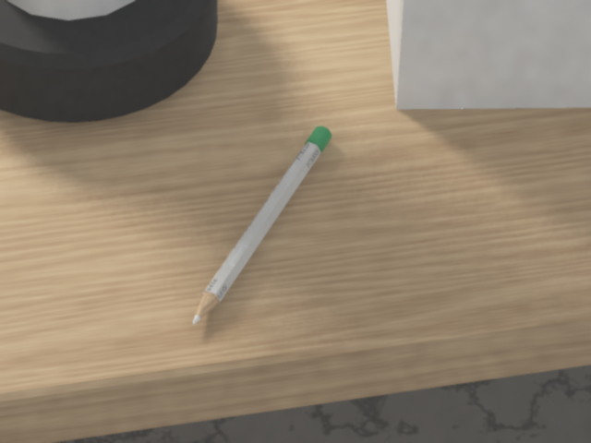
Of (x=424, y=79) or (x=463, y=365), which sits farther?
(x=424, y=79)

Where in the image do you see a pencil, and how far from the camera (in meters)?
[263, 221], 0.800 meters

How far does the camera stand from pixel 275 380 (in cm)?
77.3

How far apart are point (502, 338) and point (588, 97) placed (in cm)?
11.8

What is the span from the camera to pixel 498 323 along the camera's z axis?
30.61 inches

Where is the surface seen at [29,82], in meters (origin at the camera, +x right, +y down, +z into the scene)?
(-0.098, -0.051, 0.824)

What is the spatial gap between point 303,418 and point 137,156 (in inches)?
36.34

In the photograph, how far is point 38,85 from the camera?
824mm

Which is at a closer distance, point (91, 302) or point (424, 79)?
point (91, 302)

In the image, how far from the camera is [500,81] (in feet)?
2.760

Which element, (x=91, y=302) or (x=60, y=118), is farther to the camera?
(x=60, y=118)

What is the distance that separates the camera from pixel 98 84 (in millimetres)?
824

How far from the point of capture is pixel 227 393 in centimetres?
77.3

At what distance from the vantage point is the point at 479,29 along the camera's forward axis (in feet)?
2.697

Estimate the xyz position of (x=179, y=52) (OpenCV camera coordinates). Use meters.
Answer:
(-0.043, -0.063, 0.836)

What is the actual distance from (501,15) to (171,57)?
0.124m

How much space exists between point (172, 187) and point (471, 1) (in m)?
0.128

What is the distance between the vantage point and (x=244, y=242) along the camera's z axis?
79.2cm
